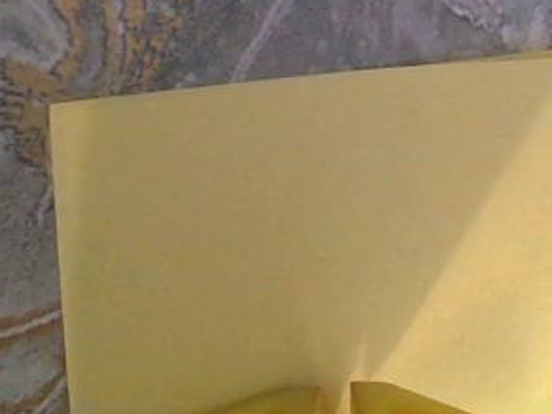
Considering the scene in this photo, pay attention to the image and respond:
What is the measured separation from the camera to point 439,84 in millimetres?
89

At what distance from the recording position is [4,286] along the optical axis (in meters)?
0.067

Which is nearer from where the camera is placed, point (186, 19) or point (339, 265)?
point (186, 19)

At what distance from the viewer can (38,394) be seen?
7.2 centimetres

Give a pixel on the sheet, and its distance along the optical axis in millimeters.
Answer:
(367, 229), 90 millimeters

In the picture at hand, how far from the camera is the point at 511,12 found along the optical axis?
0.307 ft

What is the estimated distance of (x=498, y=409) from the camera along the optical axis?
119 mm

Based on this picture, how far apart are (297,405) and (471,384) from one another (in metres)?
0.039

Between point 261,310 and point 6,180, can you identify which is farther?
point 261,310

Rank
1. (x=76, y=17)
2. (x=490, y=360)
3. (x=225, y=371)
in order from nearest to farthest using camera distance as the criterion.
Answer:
(x=76, y=17) → (x=225, y=371) → (x=490, y=360)

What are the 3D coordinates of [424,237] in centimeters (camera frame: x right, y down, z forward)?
(1.9, 0.4, 9.6)

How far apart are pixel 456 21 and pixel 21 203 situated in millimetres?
54

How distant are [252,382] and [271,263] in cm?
1.5

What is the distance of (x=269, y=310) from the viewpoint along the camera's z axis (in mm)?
85

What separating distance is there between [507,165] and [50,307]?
6.3cm

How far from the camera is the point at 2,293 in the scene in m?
0.067

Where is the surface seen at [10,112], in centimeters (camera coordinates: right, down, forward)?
(-2.2, -0.8, 6.2)

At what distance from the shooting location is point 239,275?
0.265ft
